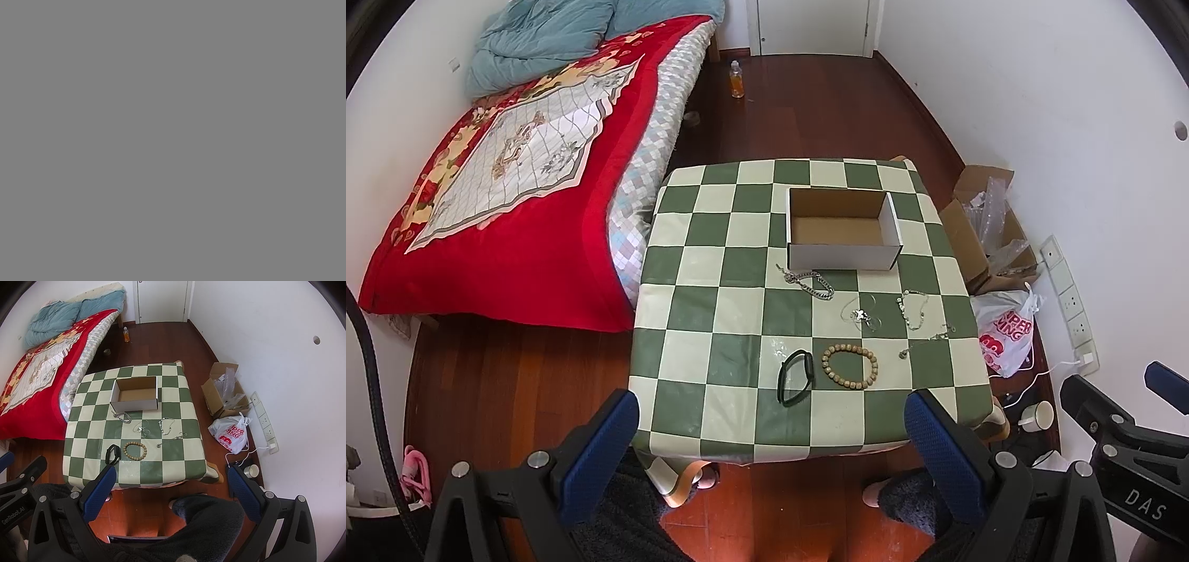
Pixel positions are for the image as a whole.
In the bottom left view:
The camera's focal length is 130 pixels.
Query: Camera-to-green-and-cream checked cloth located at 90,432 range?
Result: 0.462 m
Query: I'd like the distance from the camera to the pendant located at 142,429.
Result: 0.481 m
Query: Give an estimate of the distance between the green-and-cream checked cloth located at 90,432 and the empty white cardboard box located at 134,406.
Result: 0.209 m
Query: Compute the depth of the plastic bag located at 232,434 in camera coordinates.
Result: 0.780 m
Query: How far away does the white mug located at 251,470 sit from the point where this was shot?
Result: 0.750 m
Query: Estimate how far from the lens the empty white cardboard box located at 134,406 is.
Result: 0.483 m
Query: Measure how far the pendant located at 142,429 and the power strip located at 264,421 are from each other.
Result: 0.774 m
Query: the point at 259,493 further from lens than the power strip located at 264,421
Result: no
